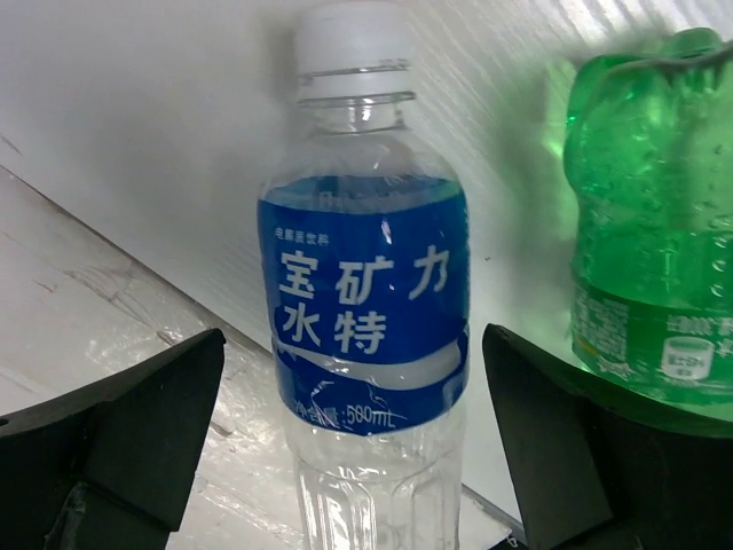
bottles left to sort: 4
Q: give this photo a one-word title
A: bottles
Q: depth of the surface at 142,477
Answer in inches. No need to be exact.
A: about 4 inches
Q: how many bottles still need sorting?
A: there are 4 bottles left to sort.
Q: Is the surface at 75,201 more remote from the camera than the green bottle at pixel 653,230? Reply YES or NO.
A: YES
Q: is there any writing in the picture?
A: yes, on the labels
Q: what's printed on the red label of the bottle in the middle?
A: the label on the middle bottle is blue, not red, and it has white chinese characters printed on it.
